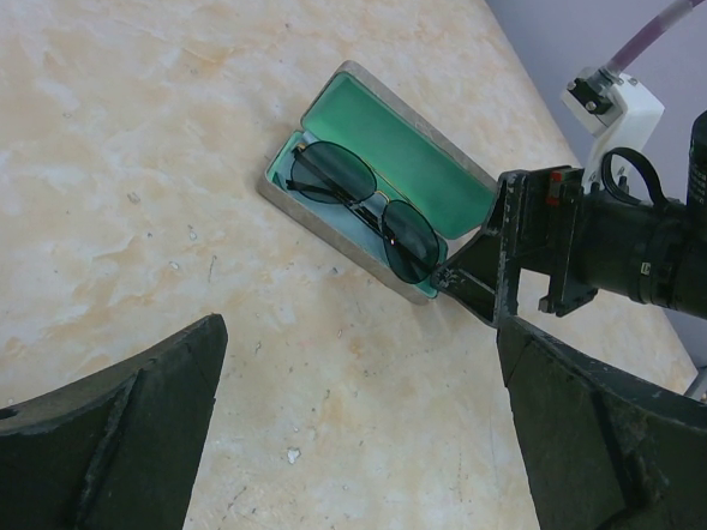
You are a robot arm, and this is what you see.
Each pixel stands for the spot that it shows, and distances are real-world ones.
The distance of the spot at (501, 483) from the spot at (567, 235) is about 0.192 metres.
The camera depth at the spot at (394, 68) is 0.501 metres.
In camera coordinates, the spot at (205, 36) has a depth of 0.365 metres.
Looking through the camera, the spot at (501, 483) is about 0.344 metres away.
